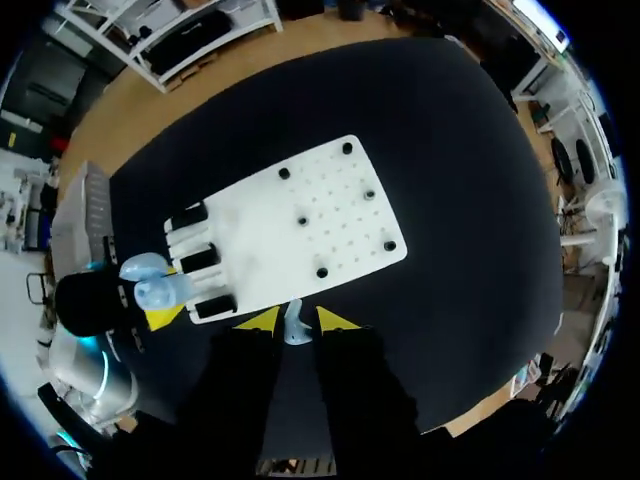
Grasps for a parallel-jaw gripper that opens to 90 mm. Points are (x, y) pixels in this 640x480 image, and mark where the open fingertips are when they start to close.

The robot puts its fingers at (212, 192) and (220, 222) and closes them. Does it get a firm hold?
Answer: No

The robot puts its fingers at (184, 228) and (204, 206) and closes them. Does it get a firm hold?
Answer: No

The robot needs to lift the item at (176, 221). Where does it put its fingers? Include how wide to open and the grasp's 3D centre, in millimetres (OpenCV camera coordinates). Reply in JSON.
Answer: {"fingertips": [[191, 203], [197, 232]], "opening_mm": 42, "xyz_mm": [-149, -21, 253]}

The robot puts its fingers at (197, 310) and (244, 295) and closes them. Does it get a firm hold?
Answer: Yes

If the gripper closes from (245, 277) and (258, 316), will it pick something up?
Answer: No

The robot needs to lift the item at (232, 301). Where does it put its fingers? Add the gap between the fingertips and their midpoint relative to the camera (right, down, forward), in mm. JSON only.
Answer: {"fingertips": [[214, 288], [224, 320]], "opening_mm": 43, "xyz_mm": [-110, 89, 241]}

